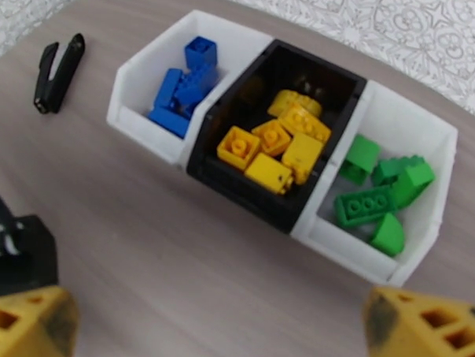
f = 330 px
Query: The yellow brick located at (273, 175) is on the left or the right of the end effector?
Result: right
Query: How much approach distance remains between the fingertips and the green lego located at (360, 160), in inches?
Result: 8.9 in
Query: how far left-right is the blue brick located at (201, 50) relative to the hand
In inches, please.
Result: 1.2 in to the left
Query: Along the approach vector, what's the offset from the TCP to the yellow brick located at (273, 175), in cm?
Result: 21.6 cm
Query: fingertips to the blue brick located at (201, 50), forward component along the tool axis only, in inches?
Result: 14.8 in
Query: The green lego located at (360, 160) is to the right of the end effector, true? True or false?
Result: true
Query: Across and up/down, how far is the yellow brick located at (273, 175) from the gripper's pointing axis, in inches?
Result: 1.8 in to the right; 3.4 in down
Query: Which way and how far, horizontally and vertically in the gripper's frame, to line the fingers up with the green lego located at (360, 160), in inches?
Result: 5.6 in to the right; 2.9 in down
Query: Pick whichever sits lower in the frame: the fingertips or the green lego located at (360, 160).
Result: the fingertips
